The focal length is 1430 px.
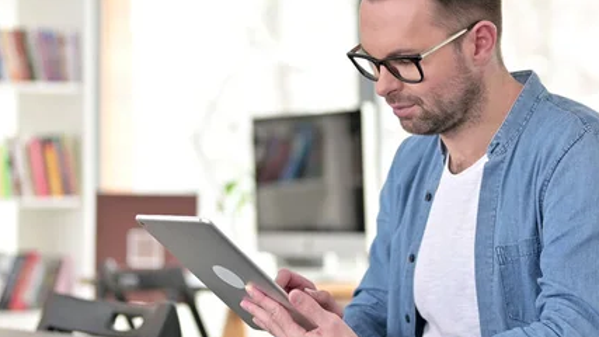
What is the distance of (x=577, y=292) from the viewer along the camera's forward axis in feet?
5.89

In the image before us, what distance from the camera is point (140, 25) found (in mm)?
8019

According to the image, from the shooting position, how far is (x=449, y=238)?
210 centimetres

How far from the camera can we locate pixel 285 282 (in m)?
2.10

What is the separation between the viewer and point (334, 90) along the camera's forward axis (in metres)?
6.64

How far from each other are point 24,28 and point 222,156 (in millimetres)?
1861

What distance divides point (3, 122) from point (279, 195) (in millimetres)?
1129

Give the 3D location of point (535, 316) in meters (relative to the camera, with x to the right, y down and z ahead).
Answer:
(0.33, 0.21, 1.98)

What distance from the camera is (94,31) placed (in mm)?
8216

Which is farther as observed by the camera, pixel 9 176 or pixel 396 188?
pixel 9 176

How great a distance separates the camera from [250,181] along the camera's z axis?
7.00 m

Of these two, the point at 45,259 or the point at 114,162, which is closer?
the point at 45,259

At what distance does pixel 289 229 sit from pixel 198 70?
222 centimetres

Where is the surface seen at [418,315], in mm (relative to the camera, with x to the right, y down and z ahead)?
(178, 219, 2134)

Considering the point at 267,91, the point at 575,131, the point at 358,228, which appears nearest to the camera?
the point at 575,131

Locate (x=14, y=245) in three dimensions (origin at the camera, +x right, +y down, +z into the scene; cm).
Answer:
(-113, 30, 569)

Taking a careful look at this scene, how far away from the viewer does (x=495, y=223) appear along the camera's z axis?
2014 millimetres

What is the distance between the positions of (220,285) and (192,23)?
5720 mm

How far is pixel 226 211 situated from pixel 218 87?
1209 mm

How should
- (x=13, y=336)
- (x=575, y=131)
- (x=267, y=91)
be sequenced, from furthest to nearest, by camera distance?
(x=267, y=91)
(x=13, y=336)
(x=575, y=131)

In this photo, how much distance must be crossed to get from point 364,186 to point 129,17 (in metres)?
3.21

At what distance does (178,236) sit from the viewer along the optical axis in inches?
74.7

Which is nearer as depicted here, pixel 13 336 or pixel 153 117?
pixel 13 336
